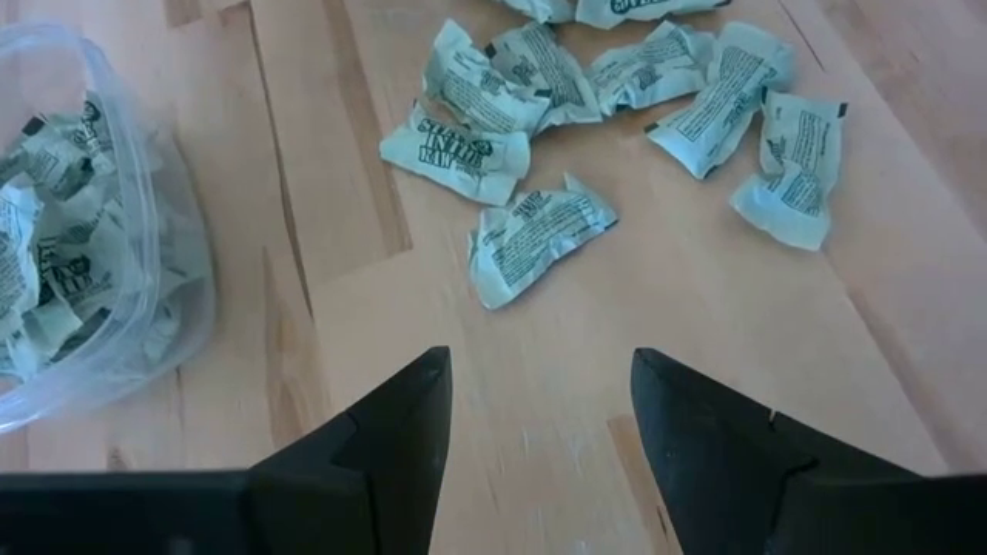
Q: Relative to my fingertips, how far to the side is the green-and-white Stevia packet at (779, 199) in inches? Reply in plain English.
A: Approximately 3.2 in right.
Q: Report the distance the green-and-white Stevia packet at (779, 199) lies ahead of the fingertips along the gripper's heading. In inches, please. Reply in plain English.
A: Something like 2.5 in.
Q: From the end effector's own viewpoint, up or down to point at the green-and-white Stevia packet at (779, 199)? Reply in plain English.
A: The answer is up.
